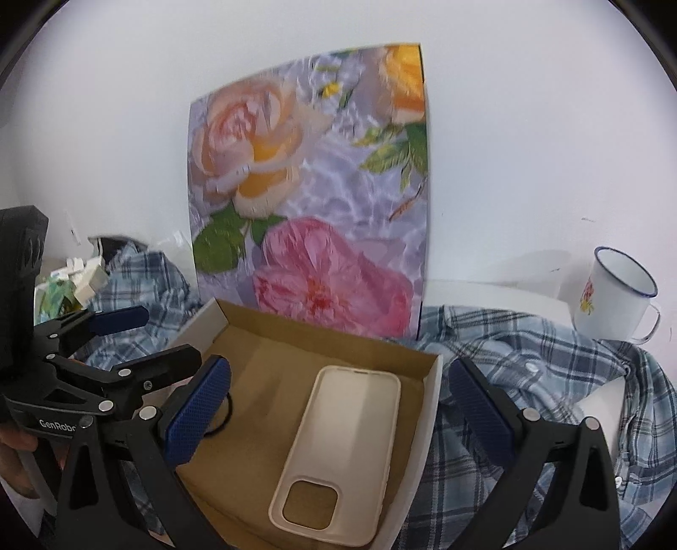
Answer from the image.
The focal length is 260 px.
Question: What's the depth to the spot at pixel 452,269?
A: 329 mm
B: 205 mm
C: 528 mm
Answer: A

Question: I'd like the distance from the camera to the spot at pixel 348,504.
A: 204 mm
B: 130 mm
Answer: B

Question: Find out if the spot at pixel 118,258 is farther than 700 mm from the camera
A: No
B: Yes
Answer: A

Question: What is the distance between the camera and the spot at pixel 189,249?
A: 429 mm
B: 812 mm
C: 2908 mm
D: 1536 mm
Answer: A

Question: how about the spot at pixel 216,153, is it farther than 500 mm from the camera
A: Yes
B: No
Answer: B

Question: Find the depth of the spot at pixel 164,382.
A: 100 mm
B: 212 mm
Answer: A

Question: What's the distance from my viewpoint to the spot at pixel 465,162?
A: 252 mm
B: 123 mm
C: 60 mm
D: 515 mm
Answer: A

